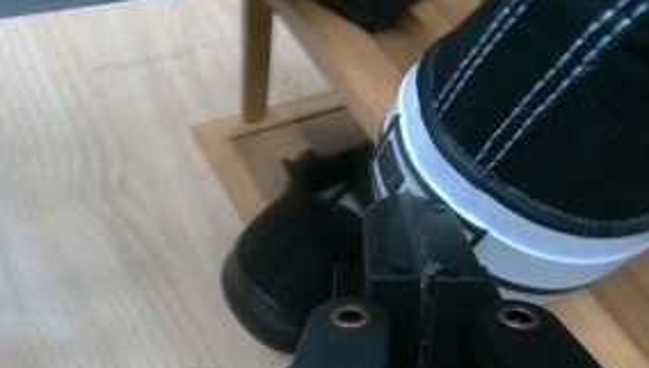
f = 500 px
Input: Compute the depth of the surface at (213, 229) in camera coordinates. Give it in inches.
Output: Approximately 13.3 inches.
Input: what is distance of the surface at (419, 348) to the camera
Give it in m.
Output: That's 0.080 meters.
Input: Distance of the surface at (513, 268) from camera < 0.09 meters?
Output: No.
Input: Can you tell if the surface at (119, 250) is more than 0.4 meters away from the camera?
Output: No.
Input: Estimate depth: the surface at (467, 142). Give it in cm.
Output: Somewhere near 12.3 centimeters.
